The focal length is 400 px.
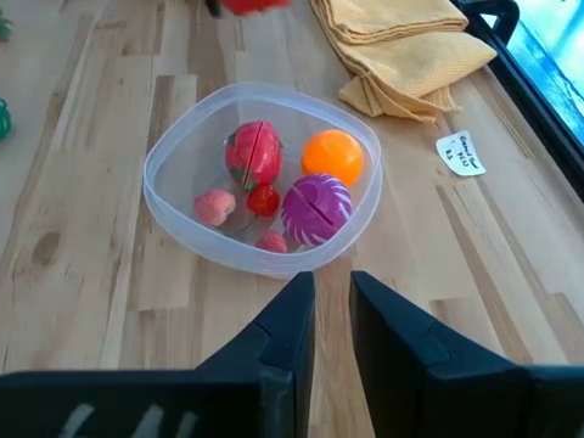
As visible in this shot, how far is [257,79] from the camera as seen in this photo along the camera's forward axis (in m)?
0.46

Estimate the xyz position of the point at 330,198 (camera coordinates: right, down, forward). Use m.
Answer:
(0.029, -0.015, 0.293)

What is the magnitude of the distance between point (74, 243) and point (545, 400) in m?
0.34

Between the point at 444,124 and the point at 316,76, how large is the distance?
0.16m

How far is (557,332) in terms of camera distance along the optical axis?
29.3 cm

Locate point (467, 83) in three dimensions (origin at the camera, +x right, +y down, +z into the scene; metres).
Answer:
(0.217, -0.167, 0.481)

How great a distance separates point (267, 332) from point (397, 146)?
1.198ft

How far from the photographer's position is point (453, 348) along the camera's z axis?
2.49 inches

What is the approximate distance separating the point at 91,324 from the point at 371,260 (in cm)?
21.3

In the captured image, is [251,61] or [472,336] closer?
[472,336]

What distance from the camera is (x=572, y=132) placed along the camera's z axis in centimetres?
40.8

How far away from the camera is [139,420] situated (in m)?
0.04

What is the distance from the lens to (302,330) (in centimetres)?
7.2

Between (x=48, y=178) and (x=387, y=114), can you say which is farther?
(x=387, y=114)

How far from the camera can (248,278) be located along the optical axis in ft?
1.00

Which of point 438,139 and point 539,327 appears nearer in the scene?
point 539,327

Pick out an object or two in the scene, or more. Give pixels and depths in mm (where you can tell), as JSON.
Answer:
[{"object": "round clear plastic tupperware", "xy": [262, 177]}, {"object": "smooth orange ball", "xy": [333, 155], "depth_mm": 329}]

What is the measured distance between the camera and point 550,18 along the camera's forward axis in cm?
295.6
